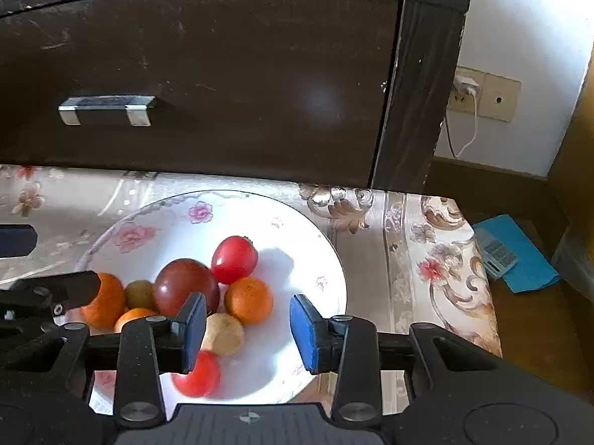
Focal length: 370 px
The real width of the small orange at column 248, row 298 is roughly 3.0 centimeters.
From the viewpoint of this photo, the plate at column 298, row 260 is 25.7 centimeters away.
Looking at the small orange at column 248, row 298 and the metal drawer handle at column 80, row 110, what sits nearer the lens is the small orange.
